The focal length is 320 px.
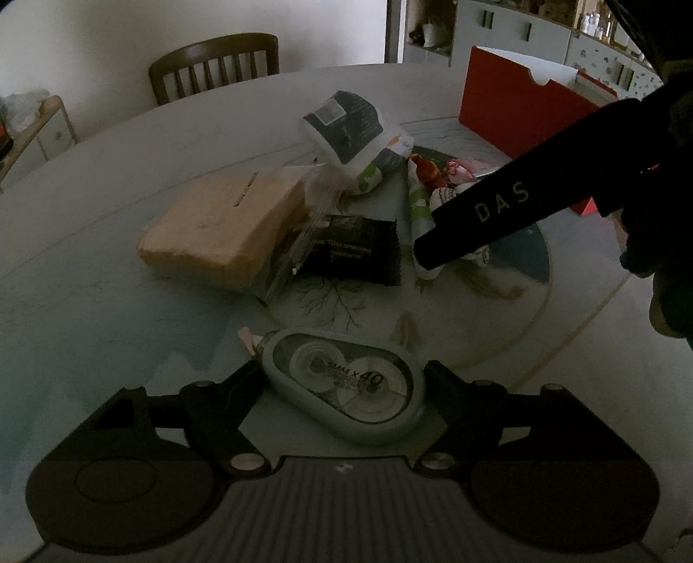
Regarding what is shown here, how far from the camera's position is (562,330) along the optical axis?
192 mm

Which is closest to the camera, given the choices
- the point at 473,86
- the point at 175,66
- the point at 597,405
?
the point at 597,405

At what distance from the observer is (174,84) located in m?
0.847

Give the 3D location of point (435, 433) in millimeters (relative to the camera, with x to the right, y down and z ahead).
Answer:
(46, 71, 145)

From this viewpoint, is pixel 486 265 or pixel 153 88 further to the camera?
pixel 153 88

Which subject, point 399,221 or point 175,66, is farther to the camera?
point 175,66

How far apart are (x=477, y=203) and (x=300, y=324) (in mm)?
125

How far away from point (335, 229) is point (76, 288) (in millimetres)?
230

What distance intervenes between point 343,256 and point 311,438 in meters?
0.106

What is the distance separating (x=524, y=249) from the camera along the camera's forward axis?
9.36 inches

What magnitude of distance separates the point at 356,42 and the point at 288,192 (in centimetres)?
128.5

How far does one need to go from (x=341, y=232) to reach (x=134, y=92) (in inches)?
45.26

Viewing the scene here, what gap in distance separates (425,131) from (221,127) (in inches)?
10.31

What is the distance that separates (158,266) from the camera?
205 millimetres

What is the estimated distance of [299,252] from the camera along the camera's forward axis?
19.5 cm

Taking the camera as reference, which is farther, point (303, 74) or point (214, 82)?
point (214, 82)

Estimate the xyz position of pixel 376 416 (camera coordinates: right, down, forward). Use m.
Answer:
(0.014, 0.052, 0.125)

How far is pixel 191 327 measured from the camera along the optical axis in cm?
19.4

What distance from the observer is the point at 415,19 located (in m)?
2.144

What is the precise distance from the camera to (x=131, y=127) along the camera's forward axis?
39.6cm

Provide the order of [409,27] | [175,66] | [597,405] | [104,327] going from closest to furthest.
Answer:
1. [597,405]
2. [104,327]
3. [175,66]
4. [409,27]

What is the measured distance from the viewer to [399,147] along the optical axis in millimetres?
277

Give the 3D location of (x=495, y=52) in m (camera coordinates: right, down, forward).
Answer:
(0.185, -0.290, 0.282)
